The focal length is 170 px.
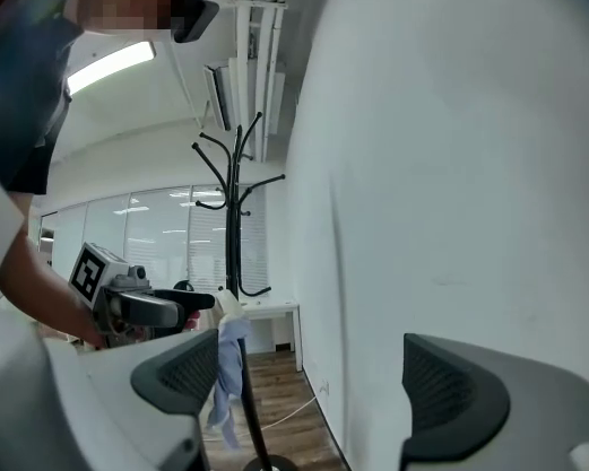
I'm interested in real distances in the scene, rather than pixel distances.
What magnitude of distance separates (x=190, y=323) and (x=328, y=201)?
71.8 centimetres

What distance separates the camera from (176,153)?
2.30m

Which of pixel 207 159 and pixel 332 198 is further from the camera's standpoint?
pixel 332 198

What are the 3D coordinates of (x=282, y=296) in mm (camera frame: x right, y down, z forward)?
(-169, 797, 2138)

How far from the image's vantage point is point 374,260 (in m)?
0.43

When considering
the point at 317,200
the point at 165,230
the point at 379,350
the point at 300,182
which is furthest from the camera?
the point at 165,230

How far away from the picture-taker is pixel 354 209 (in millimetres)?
550

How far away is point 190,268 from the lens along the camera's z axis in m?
2.10

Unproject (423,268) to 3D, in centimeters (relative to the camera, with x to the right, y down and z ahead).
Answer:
(24.6, 5.9, 27.1)

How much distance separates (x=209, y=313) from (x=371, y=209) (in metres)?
0.55

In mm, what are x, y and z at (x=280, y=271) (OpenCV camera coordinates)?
(-183, 479, 2225)

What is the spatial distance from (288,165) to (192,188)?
1.42 meters

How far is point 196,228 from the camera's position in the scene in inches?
87.03

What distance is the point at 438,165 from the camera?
234 millimetres

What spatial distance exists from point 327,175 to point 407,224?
0.56 meters

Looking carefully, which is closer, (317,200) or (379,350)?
(379,350)

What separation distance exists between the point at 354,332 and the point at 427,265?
1.294ft

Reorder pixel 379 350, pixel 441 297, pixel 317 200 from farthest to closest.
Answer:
pixel 317 200
pixel 379 350
pixel 441 297

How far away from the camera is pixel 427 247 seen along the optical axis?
0.26m

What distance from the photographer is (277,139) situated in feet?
8.64

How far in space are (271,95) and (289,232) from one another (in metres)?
1.48

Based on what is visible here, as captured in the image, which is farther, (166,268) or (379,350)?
(166,268)

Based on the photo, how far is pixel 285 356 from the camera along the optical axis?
5.724 feet
